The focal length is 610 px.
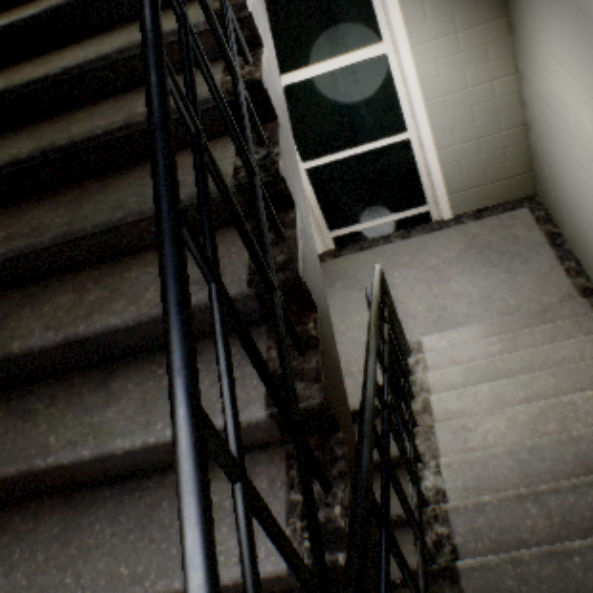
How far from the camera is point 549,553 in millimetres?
2274

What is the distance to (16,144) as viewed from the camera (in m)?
2.27

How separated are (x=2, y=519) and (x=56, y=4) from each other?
1.88m

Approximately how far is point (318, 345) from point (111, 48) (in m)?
1.38

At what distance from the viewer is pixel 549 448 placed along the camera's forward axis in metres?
2.88

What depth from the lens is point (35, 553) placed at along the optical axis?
6.08ft

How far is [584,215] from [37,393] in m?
3.73

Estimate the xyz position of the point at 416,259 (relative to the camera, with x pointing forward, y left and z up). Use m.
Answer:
(5.50, -1.06, 0.38)

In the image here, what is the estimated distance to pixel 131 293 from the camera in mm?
1949

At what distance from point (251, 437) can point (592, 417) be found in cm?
200

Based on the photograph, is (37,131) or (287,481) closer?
(287,481)

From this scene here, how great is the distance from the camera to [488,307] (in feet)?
16.0

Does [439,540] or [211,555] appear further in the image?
[439,540]

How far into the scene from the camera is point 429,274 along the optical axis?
5.32 meters

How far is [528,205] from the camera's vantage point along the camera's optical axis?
5.50 metres

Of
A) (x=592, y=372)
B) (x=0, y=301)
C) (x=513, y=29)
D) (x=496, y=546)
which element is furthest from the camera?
(x=513, y=29)

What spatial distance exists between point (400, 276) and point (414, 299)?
313 millimetres

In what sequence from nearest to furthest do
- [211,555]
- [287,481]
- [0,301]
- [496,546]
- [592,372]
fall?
[211,555], [287,481], [0,301], [496,546], [592,372]

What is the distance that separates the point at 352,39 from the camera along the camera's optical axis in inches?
185

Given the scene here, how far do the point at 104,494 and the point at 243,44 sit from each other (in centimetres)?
149

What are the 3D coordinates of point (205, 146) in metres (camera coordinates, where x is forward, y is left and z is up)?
(1.31, 0.20, 0.34)

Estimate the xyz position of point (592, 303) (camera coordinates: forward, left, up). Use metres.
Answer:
(4.38, -2.05, 0.00)

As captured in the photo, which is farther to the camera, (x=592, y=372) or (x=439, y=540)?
(x=592, y=372)
